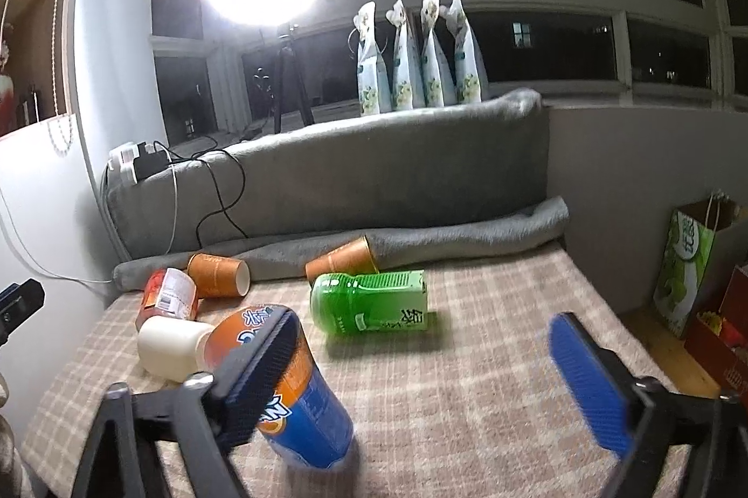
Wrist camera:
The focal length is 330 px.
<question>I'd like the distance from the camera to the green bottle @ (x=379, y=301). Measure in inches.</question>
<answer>It's about 12.6 in away.</answer>
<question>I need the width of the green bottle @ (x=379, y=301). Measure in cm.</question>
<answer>roughly 5.9 cm</answer>
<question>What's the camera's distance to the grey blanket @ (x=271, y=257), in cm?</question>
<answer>It's about 46.2 cm away.</answer>
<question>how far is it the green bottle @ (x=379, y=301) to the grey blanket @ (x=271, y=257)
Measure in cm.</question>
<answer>Estimated: 23.3 cm.</answer>
